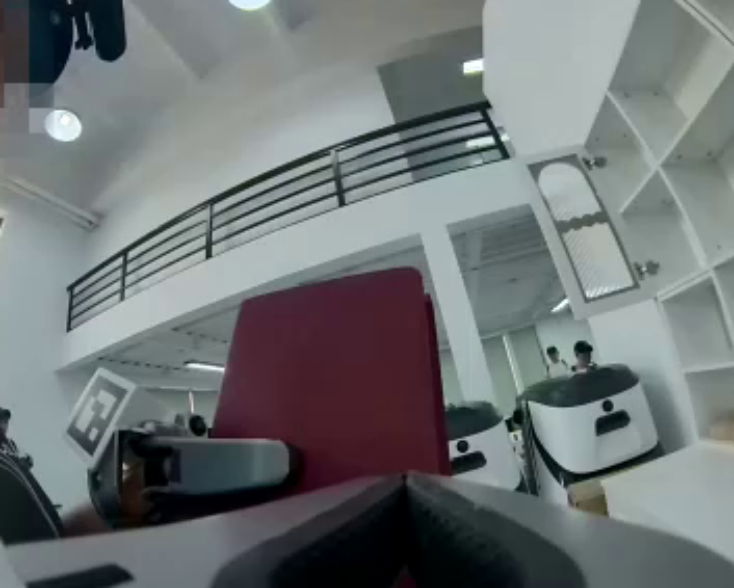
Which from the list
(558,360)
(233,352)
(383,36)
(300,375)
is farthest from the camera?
(558,360)

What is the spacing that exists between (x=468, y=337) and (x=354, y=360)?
1.97m

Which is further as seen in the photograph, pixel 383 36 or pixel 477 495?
pixel 383 36

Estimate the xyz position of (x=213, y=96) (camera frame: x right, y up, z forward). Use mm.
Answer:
(-2190, 2768, 3937)

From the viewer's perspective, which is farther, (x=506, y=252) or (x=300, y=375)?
(x=506, y=252)

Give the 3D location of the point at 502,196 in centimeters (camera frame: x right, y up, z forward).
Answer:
(101.1, 76.5, 222.7)

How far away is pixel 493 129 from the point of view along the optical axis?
2.57m

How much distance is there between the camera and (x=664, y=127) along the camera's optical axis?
2.149 feet

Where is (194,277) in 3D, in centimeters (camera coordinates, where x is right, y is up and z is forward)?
(-167.8, 18.1, 293.2)

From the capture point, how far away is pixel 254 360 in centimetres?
21.8

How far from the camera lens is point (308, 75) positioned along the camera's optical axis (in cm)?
353.5

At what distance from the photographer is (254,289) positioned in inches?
107.18

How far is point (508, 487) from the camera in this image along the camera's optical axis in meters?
1.07

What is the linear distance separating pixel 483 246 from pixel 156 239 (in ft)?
12.10

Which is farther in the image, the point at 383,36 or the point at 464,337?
the point at 383,36

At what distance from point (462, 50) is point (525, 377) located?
16.425ft

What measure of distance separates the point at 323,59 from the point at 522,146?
9.250ft

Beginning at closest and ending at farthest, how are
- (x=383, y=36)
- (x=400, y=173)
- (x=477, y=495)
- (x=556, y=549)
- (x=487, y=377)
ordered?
(x=556, y=549)
(x=477, y=495)
(x=487, y=377)
(x=400, y=173)
(x=383, y=36)

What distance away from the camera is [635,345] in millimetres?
1261

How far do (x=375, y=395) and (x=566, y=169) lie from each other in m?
1.21

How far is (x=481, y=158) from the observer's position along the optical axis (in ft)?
8.49

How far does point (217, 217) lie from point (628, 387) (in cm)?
375.5

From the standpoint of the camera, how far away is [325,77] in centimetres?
351.6
